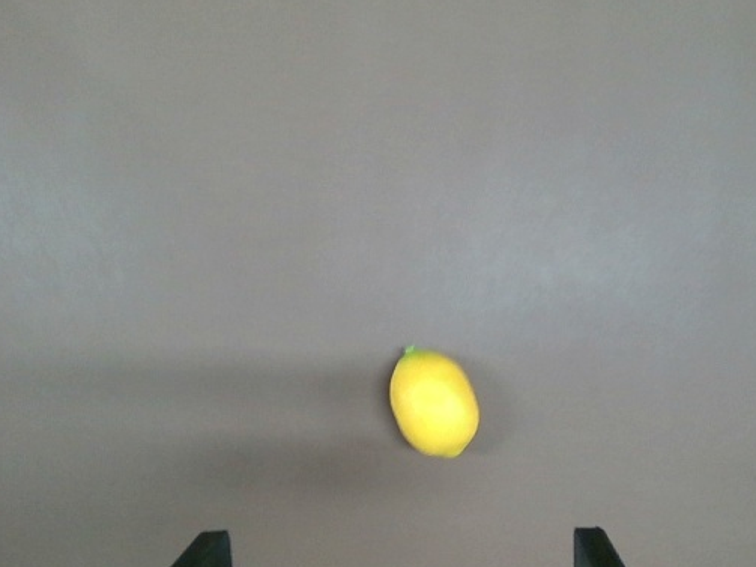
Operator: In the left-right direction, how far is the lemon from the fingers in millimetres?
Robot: Right by 4 mm.
